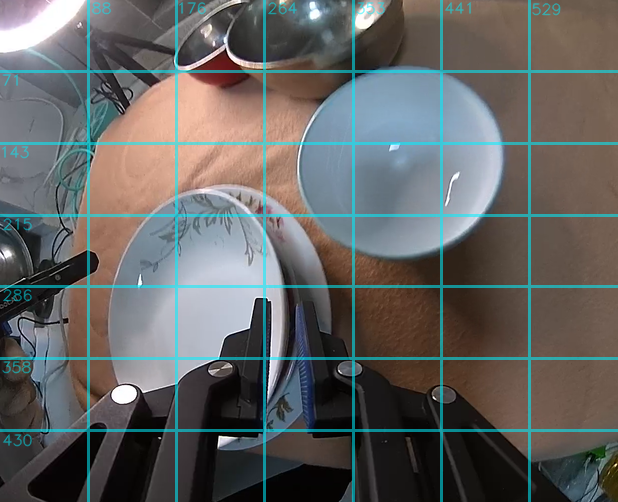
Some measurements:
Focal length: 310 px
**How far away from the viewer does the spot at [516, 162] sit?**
17 cm.

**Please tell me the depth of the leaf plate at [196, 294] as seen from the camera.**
22 cm.

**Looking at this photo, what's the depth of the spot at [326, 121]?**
17 cm.

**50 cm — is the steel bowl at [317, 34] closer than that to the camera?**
Yes.

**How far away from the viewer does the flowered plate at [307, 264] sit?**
19 cm.

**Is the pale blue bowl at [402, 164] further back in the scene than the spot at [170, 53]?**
No.

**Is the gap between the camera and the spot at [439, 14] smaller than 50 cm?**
Yes.

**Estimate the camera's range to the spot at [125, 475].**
5 cm.

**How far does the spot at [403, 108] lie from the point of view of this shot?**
16 cm.

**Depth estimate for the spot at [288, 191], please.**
23 cm.

